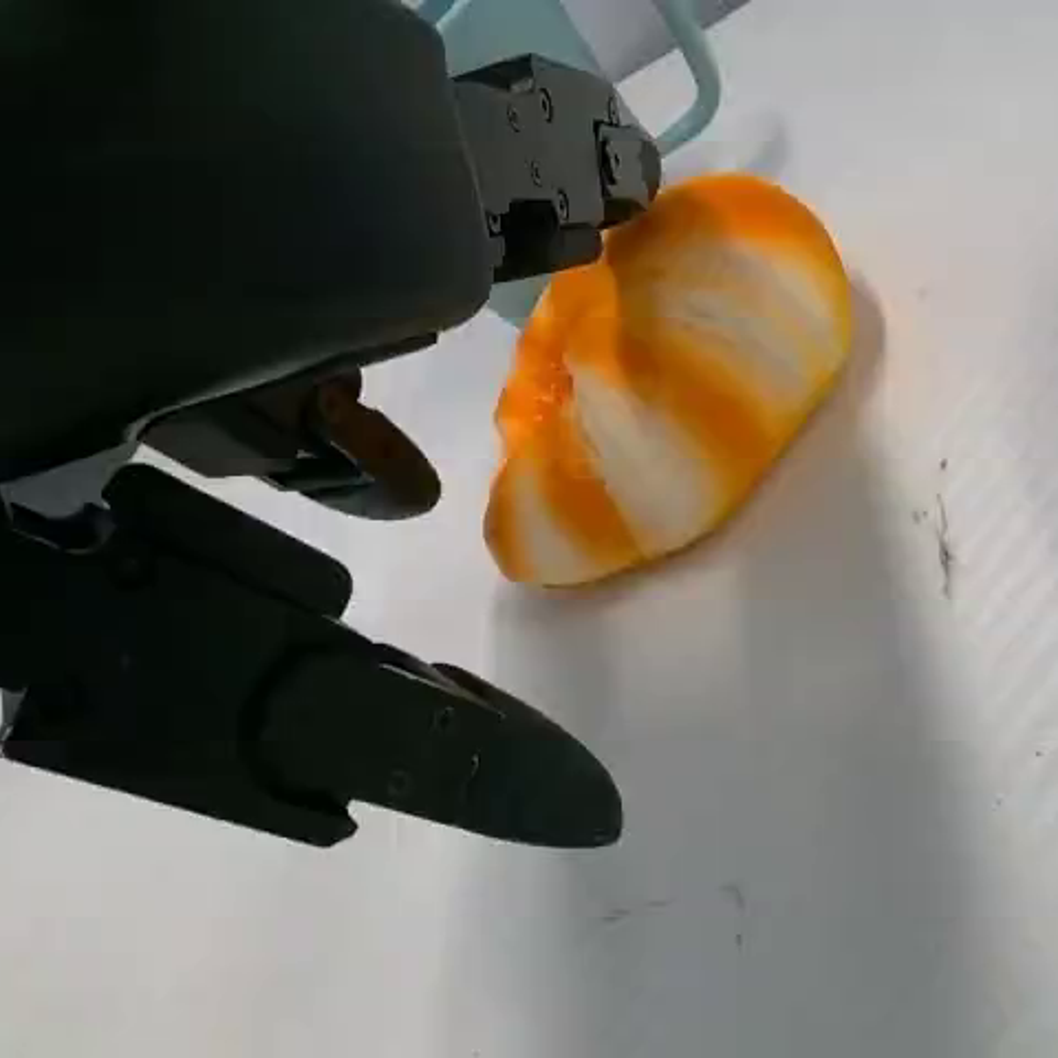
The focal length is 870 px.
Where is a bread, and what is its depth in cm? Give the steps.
Location: (677, 382)
Edge pixels: (507, 578), (795, 199)
Span in pixels = √((795 − 507)² + (578 − 199)²) = 476 px
Real span ≈ 10.3 cm
Depth = focal length × real span / span in pixels = 870 × 10.3 / 476 = 18.8 cm
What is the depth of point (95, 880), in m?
0.291
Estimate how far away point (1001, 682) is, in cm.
12.9
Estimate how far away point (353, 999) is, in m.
0.177
